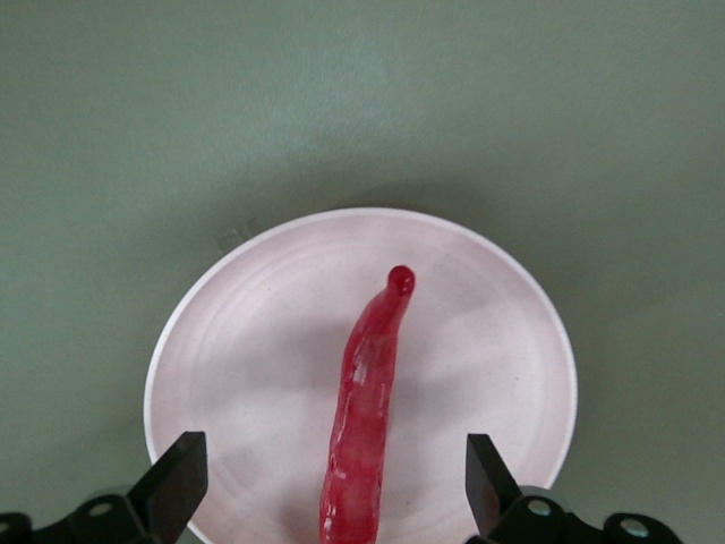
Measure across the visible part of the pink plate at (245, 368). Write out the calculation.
True size ≈ 19.0 cm
Edge pixels: (147, 376), (574, 376)
Size in the image = 574 − 147 = 427 px
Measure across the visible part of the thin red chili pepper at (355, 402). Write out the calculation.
True size ≈ 2.4 cm
Edge pixels: (337, 400), (388, 408)
Size in the image = √((388 − 337)² + (408 − 400)²) = 52 px
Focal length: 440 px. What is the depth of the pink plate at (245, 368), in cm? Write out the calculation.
Distance from the camera = focal length × true size / size in the image = 440 × 19.0 / 427 = 19.6 cm
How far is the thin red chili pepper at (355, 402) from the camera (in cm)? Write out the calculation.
Distance from the camera = focal length × true size / size in the image = 440 × 2.4 / 52 = 20.3 cm
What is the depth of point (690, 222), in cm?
21.6
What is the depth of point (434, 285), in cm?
20.7
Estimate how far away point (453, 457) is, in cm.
23.1
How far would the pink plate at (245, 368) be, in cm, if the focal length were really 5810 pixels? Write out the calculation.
Distance from the camera = focal length × true size / size in the image = 5810 × 19.0 / 427 = 258.5 cm
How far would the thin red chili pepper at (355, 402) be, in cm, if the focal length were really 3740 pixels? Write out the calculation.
Distance from the camera = focal length × true size / size in the image = 3740 × 2.4 / 52 = 172.6 cm
